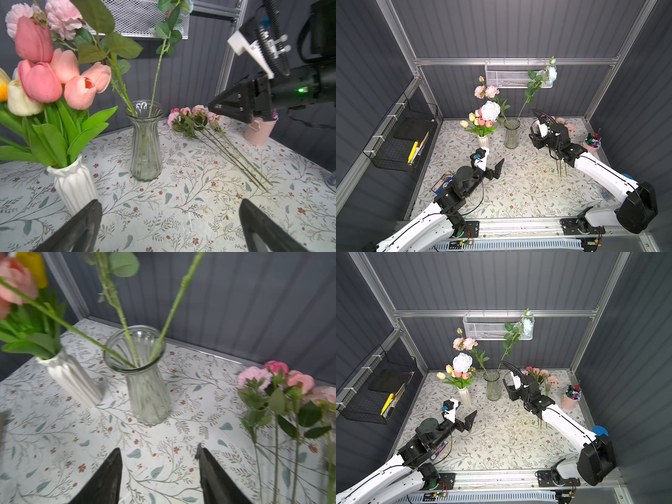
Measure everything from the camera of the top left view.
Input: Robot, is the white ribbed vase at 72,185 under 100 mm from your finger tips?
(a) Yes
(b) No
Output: b
